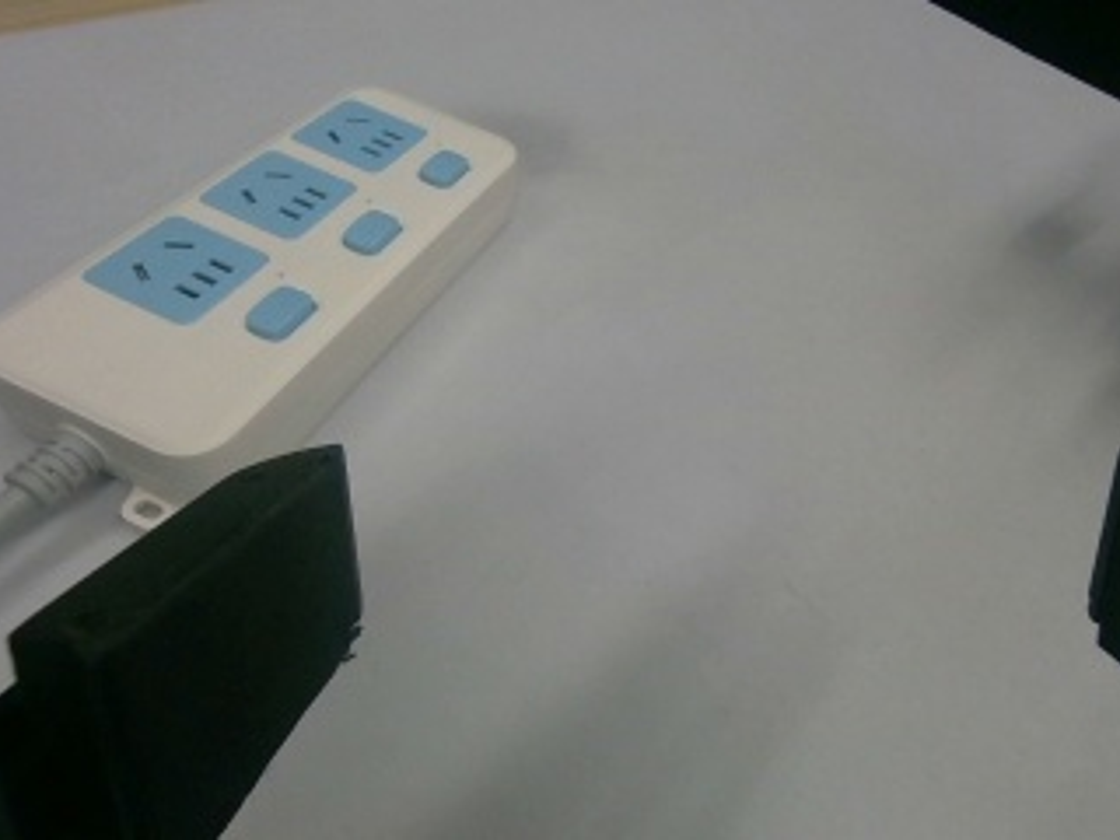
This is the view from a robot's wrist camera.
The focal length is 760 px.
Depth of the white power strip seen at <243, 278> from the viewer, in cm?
21.1 centimetres

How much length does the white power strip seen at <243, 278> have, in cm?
16.5 centimetres

